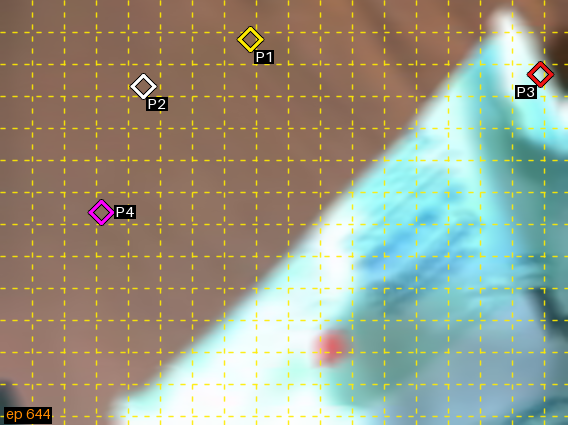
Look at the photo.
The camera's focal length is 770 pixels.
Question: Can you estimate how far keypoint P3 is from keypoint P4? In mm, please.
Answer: 138

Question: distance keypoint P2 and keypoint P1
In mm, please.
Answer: 44

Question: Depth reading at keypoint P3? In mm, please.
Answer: 109

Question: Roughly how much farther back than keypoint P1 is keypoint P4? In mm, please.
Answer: 40

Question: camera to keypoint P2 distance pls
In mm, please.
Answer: 208

